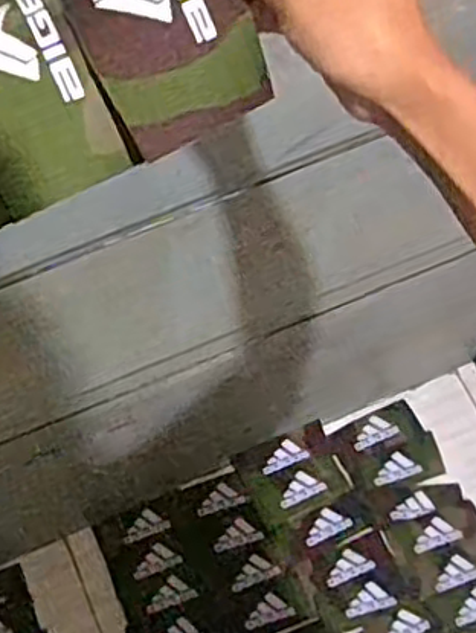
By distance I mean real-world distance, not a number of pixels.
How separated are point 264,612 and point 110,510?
0.327 m

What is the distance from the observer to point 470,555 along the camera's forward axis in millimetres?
1509

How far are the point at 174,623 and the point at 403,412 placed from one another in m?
0.568

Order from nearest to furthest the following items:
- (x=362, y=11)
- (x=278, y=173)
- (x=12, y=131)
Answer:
(x=362, y=11) → (x=12, y=131) → (x=278, y=173)

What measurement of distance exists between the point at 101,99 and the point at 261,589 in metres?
1.192

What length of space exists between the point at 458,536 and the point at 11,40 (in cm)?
130.0

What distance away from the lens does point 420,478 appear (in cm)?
155.6

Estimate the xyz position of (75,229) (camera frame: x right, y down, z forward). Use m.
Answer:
(-0.146, -0.077, 0.782)

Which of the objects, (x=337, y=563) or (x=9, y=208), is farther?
(x=337, y=563)

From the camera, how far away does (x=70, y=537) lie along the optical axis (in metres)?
1.496

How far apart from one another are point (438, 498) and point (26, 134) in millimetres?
1268

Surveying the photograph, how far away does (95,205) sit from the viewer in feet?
2.570

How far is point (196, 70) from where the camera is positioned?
1.458ft

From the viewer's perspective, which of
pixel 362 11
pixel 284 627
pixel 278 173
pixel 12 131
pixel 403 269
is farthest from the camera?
pixel 284 627

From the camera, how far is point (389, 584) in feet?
4.886

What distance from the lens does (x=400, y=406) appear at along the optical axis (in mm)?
1611

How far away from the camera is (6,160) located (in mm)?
451

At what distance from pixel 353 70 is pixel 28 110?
0.164 m

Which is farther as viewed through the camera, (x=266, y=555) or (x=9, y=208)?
(x=266, y=555)

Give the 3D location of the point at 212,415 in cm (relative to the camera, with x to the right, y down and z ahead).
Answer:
(-4.5, 17.9, 153.8)

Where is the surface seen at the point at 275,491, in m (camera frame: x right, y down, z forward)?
(0.068, 0.317, 1.526)

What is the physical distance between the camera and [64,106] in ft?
1.478

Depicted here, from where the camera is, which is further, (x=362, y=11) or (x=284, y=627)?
(x=284, y=627)
